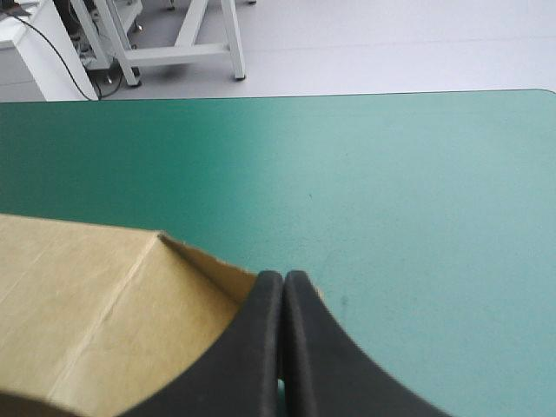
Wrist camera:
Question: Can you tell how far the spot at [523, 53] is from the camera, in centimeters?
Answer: 208.1

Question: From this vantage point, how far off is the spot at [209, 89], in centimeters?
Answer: 209.9

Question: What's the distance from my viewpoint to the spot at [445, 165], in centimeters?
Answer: 53.9

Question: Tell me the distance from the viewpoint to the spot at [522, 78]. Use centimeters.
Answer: 194.1

